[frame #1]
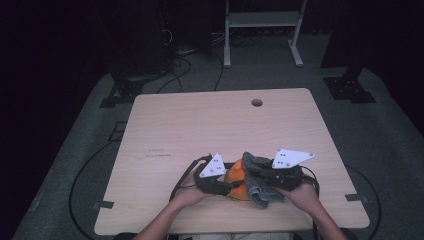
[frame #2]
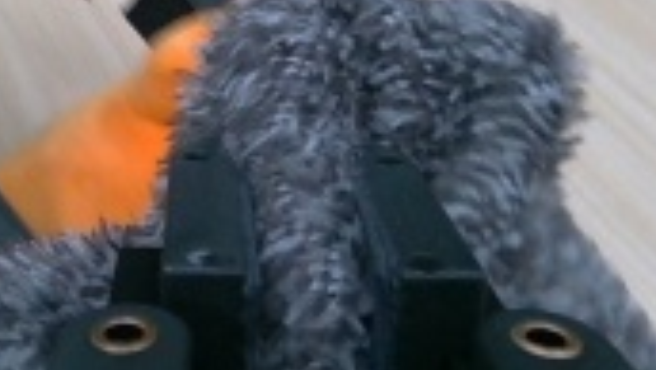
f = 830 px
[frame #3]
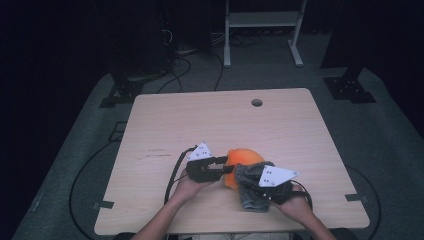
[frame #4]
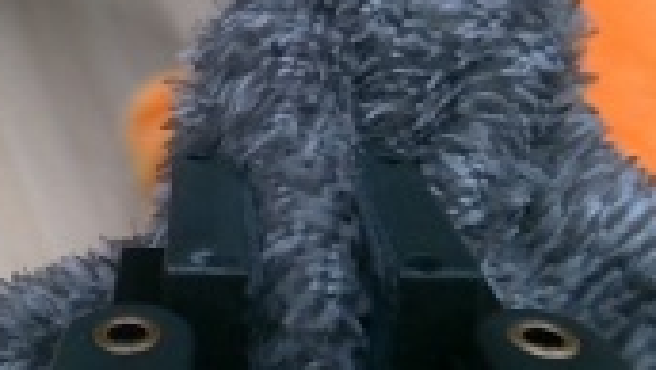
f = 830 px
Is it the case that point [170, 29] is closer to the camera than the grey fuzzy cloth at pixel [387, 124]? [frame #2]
No.
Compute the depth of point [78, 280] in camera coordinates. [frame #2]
Point [78, 280] appears at a camera distance of 0.088 m.
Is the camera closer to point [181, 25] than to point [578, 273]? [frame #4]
No.
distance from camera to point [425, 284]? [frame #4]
The scene depth at point [425, 284] is 0.072 m.
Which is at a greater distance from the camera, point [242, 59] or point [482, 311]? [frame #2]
Comparing point [242, 59] with point [482, 311], the object at greater depth is point [242, 59].
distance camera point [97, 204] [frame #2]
The photo places point [97, 204] at a depth of 0.122 m.
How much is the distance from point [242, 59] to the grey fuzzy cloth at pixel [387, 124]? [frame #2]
The segment joining point [242, 59] and the grey fuzzy cloth at pixel [387, 124] has a length of 0.021 m.
